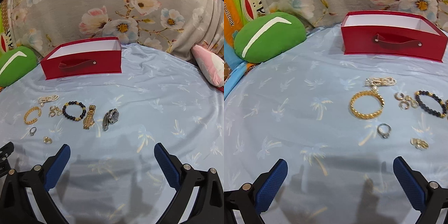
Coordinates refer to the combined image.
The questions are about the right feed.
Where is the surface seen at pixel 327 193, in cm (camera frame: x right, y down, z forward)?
(-1.1, 9.9, 13.5)

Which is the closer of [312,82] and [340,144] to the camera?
[340,144]

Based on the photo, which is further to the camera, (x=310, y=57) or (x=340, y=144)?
(x=310, y=57)

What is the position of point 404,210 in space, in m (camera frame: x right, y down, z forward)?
(0.080, 0.113, 0.102)

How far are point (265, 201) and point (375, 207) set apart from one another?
0.391 ft

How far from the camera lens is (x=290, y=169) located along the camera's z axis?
0.532ft

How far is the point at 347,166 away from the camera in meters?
0.155

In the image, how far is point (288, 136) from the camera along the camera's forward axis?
0.201 meters

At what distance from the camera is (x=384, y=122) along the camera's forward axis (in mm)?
189

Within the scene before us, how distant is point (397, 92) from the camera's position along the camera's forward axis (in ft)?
0.741

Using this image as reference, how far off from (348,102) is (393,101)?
0.265 feet

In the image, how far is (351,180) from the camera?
14.1 centimetres

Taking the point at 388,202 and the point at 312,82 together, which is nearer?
the point at 388,202

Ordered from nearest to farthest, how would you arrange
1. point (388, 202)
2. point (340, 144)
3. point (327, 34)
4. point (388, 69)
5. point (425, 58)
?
point (388, 202)
point (340, 144)
point (388, 69)
point (425, 58)
point (327, 34)

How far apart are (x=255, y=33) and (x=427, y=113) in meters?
0.676

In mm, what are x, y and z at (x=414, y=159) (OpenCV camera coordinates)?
(104, 62, 141)

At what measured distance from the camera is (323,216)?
11.6 centimetres

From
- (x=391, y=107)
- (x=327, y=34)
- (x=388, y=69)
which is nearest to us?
(x=391, y=107)

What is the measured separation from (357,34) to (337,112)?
0.243 metres

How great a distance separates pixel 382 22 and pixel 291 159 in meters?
0.598

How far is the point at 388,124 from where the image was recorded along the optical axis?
18.5cm

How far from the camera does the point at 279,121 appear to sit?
227mm

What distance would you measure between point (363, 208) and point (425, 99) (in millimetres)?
214
